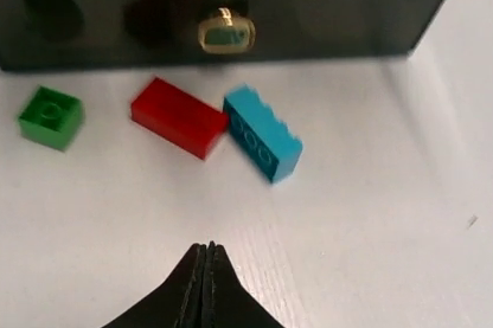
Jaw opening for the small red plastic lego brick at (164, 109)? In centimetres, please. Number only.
3.6

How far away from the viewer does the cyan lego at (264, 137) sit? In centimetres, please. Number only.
30.6

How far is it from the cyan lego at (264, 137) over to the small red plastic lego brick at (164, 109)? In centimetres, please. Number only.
7.5

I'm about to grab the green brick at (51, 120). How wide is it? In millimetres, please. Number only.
37

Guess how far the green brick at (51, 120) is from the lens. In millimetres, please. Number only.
308

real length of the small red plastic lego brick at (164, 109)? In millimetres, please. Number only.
65

